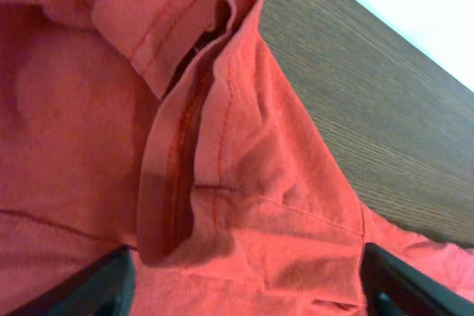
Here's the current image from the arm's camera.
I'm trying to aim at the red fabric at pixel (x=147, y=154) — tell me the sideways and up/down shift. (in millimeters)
left by 35 millimeters, up by 29 millimeters
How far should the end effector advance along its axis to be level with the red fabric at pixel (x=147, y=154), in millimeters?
21 millimeters
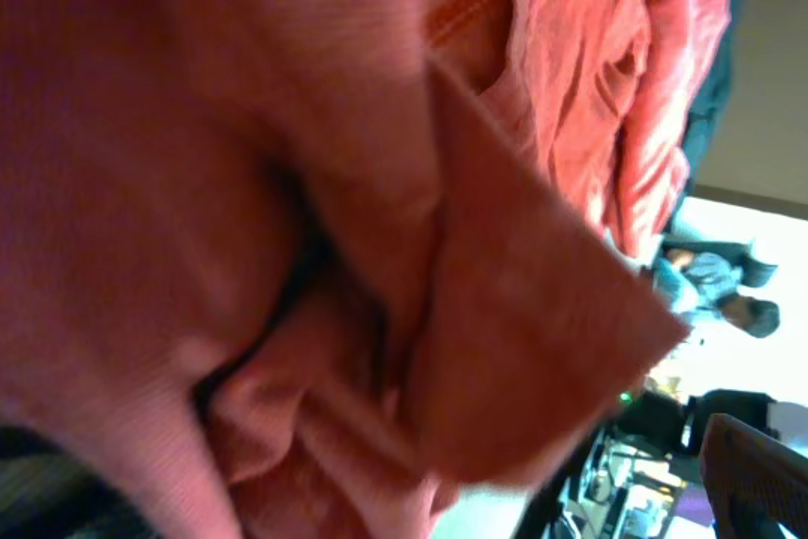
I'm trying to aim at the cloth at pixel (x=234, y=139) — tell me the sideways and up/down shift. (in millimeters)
left by 30 millimeters, up by 60 millimeters
